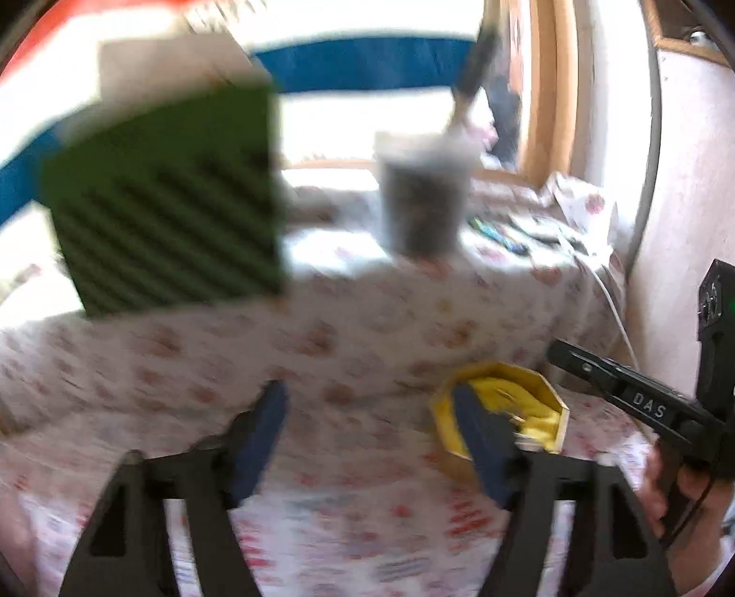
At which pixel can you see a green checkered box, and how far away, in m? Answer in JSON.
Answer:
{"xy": [170, 201], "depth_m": 0.124}

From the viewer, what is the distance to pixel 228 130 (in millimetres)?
114

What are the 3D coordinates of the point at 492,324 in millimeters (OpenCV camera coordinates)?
(120, 24, 261)

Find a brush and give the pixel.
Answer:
(478, 62)

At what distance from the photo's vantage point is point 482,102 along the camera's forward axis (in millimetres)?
336

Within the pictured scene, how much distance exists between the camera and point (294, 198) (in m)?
0.270

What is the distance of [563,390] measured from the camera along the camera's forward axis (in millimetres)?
303

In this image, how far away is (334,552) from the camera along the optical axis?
15.0 cm

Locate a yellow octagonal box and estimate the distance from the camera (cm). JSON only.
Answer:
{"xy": [549, 393], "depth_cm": 22.7}

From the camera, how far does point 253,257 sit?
0.517ft

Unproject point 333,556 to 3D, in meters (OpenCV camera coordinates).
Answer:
(-0.024, 0.185, 0.147)

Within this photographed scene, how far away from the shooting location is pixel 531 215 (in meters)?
0.318

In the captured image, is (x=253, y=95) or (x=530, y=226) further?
(x=530, y=226)

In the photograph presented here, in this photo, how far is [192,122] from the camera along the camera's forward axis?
4.13 inches

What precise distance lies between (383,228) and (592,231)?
11.43 inches

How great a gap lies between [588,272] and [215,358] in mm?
374

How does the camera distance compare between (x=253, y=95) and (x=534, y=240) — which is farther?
(x=534, y=240)

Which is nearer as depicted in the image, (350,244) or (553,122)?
(350,244)

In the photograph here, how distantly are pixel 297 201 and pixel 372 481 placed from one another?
0.265 m

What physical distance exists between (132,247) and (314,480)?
218mm
